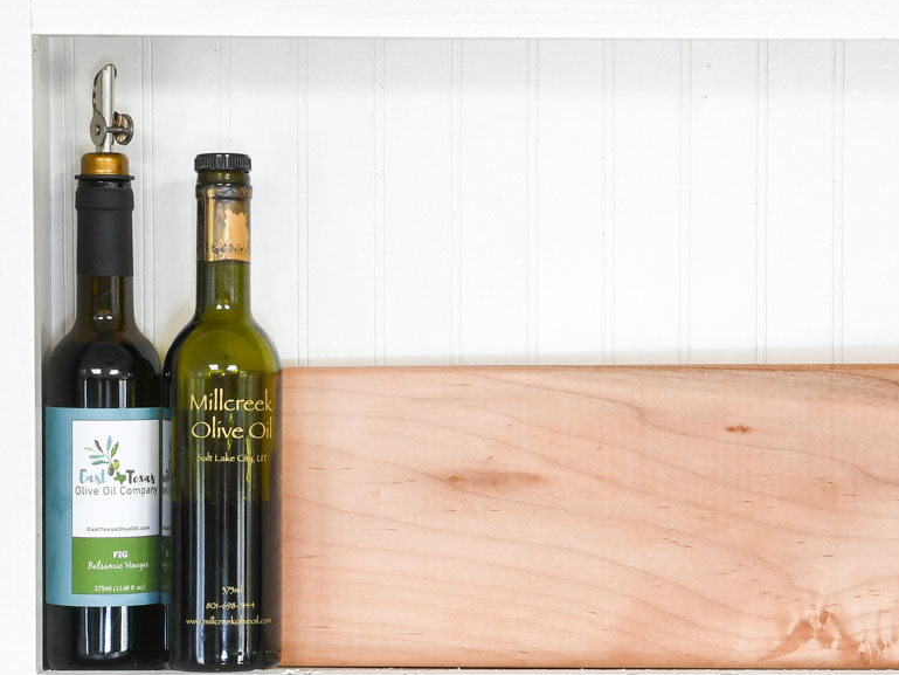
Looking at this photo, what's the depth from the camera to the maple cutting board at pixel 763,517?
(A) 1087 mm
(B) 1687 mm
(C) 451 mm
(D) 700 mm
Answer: (A) 1087 mm
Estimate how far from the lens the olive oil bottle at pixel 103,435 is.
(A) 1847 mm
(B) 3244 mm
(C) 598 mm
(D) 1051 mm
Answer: (D) 1051 mm
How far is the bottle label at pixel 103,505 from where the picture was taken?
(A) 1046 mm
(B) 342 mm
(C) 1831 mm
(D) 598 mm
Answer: (A) 1046 mm
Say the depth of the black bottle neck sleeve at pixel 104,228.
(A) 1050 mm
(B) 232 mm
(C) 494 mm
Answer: (A) 1050 mm
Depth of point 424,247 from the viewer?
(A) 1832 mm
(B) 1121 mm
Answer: (B) 1121 mm
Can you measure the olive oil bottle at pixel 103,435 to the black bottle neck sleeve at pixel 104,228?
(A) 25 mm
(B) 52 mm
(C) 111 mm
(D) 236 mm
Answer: (C) 111 mm
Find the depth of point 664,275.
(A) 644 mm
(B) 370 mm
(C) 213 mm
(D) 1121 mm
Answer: (D) 1121 mm
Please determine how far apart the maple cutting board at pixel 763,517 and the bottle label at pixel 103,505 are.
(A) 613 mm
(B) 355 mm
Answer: (B) 355 mm
